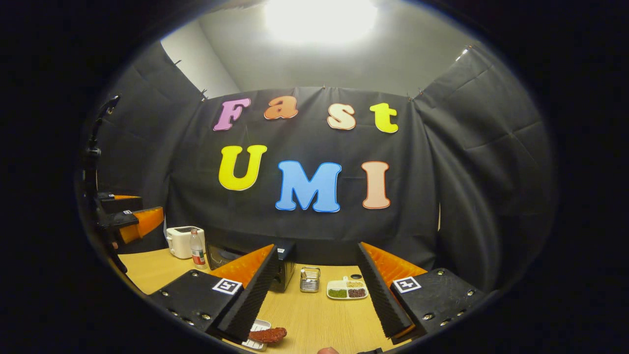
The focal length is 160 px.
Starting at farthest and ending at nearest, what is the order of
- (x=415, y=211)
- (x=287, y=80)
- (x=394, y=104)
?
(x=287, y=80) → (x=394, y=104) → (x=415, y=211)

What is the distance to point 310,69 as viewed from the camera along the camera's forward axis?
5.480 ft

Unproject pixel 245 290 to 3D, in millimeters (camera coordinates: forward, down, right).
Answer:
(66, 75, -43)

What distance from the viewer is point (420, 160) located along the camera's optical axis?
809mm

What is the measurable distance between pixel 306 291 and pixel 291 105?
1.176m

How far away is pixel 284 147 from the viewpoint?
2.907ft

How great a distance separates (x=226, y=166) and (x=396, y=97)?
1.376 meters

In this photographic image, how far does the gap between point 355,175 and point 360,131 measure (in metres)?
0.326

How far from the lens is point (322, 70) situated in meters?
1.679

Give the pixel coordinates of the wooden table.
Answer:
(314, 314)

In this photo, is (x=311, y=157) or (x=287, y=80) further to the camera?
(x=287, y=80)

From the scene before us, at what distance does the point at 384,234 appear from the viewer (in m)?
0.751

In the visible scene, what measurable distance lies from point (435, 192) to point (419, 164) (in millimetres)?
215

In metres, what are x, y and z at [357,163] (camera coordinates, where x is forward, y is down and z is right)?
(0.849, -0.109, 0.223)

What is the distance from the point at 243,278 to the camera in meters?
0.081

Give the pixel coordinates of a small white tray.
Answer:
(265, 324)

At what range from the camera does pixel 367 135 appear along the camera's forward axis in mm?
891

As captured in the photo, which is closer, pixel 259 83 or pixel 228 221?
pixel 228 221

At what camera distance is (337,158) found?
2.816ft
